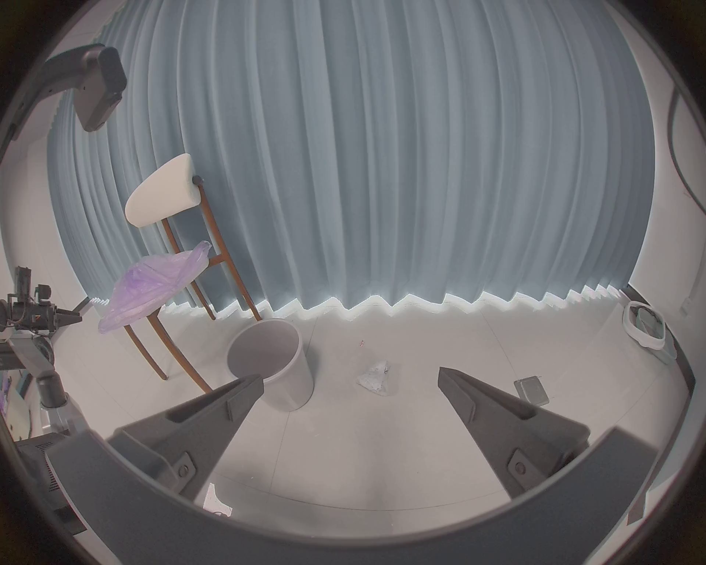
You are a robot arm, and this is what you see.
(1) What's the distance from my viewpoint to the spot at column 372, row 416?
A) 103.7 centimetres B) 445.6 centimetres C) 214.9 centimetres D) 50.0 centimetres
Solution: D
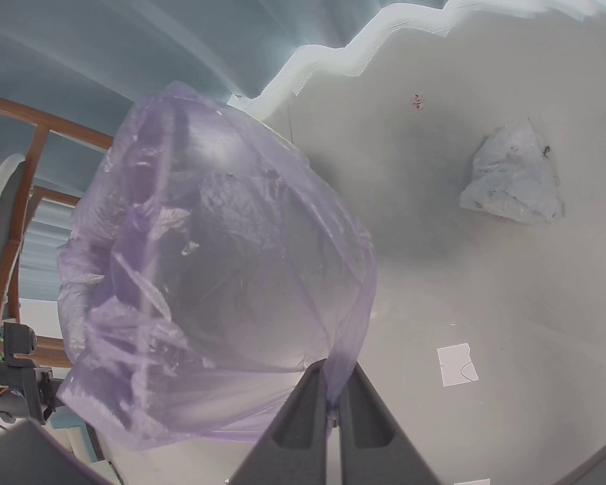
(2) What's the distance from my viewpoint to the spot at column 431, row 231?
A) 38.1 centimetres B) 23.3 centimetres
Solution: B
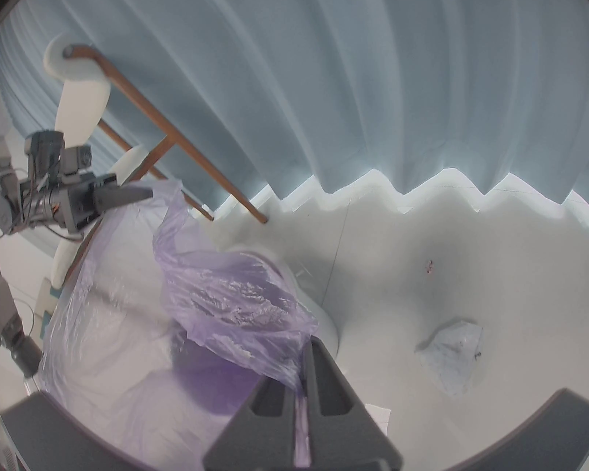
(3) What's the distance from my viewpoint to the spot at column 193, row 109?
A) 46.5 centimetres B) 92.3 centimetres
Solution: A
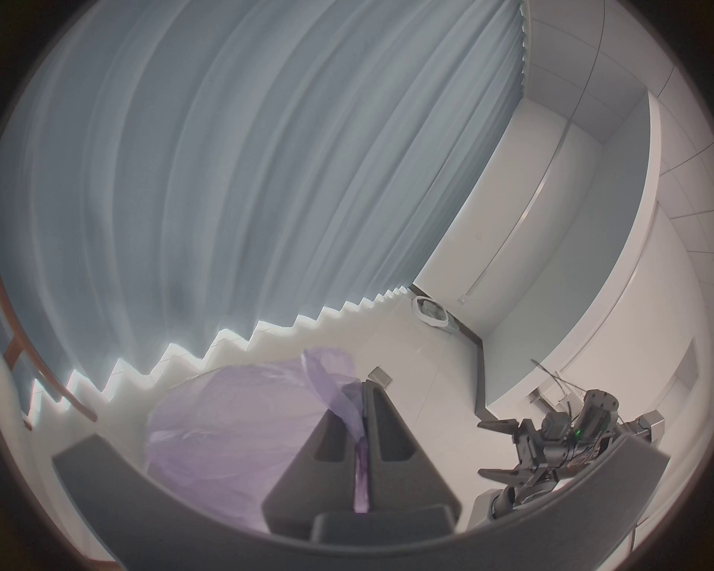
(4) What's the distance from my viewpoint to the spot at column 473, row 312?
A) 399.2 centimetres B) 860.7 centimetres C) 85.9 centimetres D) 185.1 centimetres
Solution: D
